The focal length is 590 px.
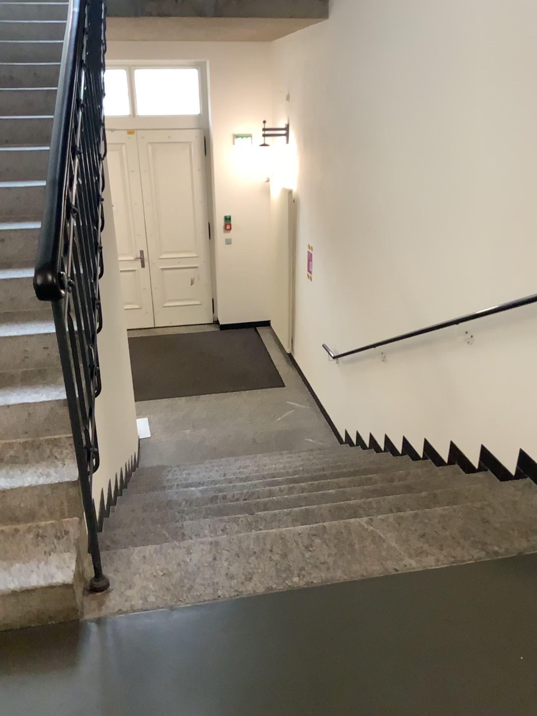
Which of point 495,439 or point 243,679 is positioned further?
point 495,439

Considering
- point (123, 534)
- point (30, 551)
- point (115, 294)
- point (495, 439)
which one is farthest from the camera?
point (115, 294)

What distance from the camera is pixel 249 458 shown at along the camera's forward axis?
172 inches

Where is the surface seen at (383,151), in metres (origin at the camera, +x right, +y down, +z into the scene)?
(0.79, -1.35, 4.03)

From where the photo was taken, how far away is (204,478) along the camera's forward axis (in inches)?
146

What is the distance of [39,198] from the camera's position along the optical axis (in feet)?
10.4

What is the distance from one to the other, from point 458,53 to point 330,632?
108 inches

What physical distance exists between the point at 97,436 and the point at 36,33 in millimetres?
2784

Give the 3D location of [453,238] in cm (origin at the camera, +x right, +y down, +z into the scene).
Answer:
(100, -61, 321)

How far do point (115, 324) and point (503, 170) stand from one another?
2577mm

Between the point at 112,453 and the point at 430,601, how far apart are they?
209 centimetres

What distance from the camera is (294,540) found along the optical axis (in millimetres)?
2145

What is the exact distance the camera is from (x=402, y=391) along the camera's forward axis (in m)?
4.09

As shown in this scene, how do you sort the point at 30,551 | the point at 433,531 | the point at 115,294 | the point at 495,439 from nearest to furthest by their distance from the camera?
the point at 30,551 < the point at 433,531 < the point at 495,439 < the point at 115,294

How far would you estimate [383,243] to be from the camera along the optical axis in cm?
416

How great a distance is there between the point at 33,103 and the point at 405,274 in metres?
2.56

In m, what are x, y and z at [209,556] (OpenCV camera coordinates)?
(-0.20, 0.72, 2.07)

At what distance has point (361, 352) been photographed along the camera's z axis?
4777 mm

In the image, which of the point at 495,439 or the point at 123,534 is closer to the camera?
the point at 123,534

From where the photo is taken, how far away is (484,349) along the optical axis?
3035mm

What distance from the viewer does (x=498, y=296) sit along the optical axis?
2.85 metres

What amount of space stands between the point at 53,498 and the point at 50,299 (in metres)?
0.71
